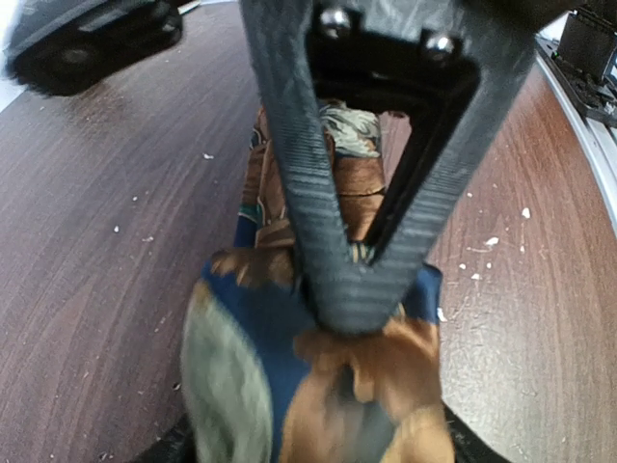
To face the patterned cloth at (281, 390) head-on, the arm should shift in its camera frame up.
